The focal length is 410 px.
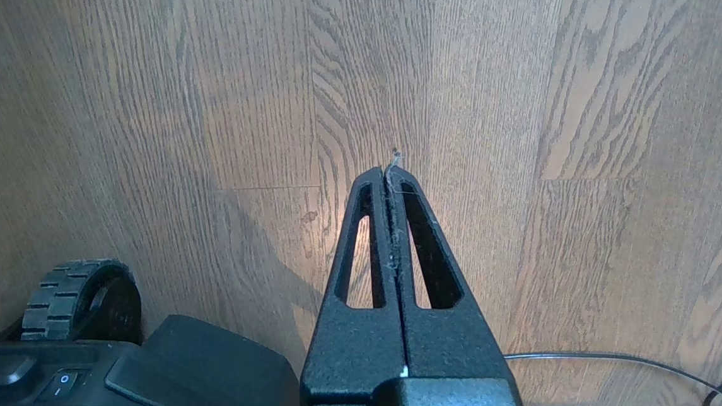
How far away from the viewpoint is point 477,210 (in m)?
0.481

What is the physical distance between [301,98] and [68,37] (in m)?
0.243

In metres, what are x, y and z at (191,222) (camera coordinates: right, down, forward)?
(-0.209, 0.024, 0.493)

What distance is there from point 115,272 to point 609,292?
62.0 cm

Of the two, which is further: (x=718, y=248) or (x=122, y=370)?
(x=718, y=248)

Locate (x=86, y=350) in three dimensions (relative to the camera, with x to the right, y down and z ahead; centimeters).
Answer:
(-24.0, 12.9, 34.6)

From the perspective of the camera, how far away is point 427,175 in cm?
46.5

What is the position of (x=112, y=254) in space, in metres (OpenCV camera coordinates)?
(-0.321, 0.066, 0.513)

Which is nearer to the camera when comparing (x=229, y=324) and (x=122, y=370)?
(x=122, y=370)

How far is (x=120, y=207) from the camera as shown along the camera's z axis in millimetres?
484

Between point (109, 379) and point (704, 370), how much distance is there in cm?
75.1

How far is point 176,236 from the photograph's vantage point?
0.502 meters

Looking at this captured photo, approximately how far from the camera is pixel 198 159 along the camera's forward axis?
1.502ft

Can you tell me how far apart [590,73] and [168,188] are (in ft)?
1.578

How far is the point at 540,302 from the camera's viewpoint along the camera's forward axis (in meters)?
0.537

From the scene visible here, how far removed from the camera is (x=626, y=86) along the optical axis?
424mm

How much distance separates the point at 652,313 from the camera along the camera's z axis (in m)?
0.549

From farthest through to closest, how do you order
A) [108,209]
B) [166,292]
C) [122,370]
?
[166,292] → [108,209] → [122,370]

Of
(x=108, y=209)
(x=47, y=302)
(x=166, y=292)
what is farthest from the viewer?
(x=166, y=292)

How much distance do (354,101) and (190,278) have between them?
0.317 metres

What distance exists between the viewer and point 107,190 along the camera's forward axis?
47.5 cm

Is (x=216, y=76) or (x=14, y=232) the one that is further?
(x=14, y=232)

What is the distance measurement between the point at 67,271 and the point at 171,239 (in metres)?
0.111
